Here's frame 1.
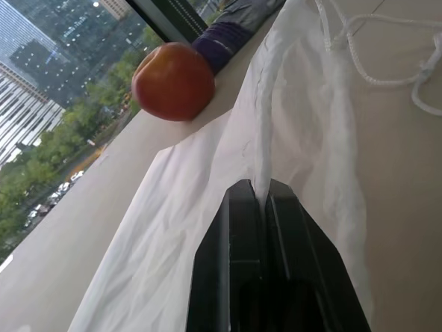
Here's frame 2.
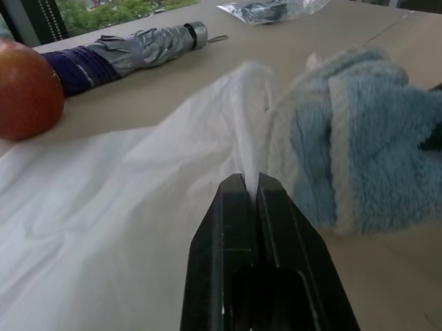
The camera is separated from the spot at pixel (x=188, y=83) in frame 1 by 33.3cm.
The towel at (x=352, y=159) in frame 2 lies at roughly 11.1cm from the camera.
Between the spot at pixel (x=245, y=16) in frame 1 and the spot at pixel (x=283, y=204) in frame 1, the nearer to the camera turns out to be the spot at pixel (x=283, y=204) in frame 1.
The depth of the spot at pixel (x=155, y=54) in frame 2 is 34.6cm.
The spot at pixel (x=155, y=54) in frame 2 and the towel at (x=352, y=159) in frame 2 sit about 30.6cm from each other.
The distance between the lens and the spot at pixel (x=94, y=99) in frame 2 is 30.8cm.
